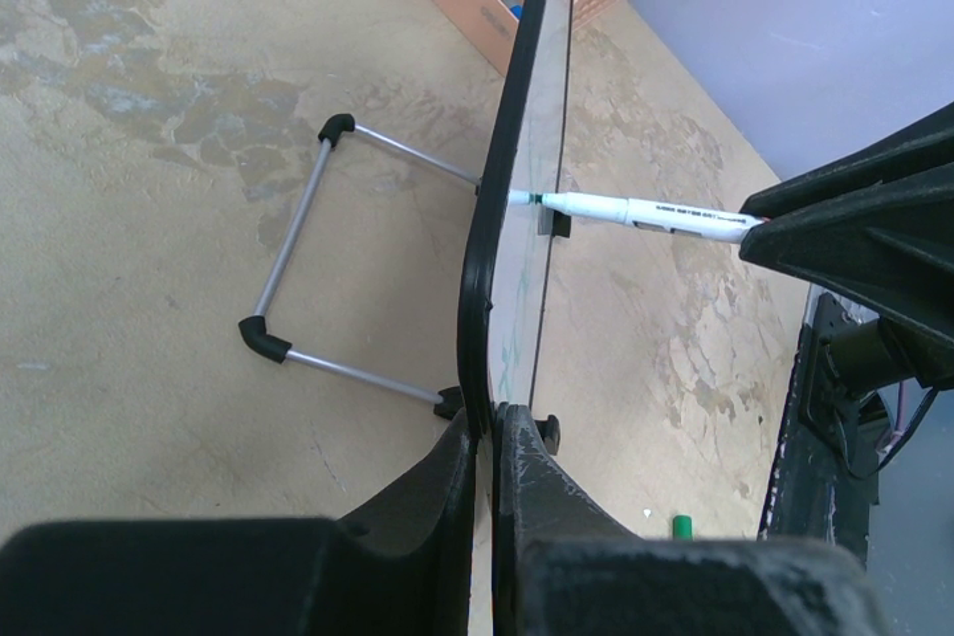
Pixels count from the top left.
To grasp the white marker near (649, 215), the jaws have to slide right.
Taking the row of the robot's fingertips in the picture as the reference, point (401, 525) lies below it.
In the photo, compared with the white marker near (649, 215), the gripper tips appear lower.
